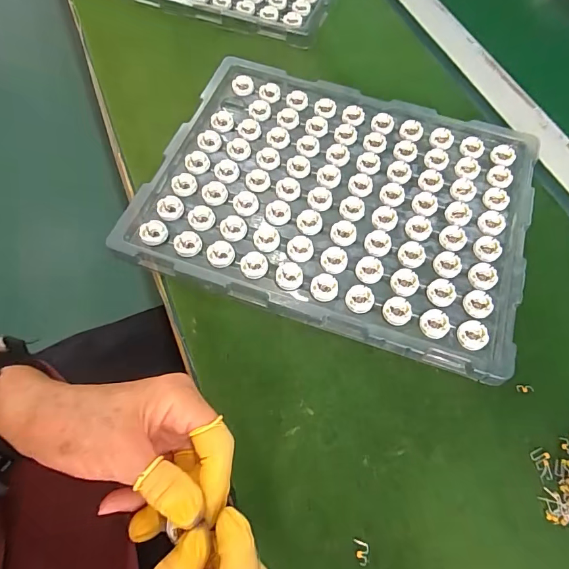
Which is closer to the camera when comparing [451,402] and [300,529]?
[300,529]

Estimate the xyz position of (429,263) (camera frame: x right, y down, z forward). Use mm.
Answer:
(128, -19, 328)

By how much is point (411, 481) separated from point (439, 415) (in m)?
0.051

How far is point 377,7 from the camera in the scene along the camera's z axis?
1.552 feet

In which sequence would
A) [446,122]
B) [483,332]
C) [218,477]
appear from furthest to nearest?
1. [446,122]
2. [483,332]
3. [218,477]

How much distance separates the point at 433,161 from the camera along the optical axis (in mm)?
368

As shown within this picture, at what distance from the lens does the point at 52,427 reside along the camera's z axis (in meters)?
0.217

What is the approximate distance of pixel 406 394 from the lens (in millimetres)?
297

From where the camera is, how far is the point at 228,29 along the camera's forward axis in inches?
18.40

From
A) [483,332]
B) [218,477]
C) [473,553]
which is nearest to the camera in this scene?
[218,477]

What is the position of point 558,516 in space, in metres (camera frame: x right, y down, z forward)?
(0.190, 0.160, 0.257)

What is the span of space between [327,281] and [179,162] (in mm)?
189

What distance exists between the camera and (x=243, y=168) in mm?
381

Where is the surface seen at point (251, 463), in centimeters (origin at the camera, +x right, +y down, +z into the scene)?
(-2.2, 12.6, 28.0)

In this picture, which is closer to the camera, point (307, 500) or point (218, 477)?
point (218, 477)

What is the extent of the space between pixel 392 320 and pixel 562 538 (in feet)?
0.603

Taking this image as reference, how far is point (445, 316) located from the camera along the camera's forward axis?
12.01 inches

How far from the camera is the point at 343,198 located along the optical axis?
0.355 m

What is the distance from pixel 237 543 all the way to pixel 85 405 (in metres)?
0.110

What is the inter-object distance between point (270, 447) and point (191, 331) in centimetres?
11.1

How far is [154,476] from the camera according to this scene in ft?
0.706

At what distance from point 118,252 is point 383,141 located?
27.2 centimetres
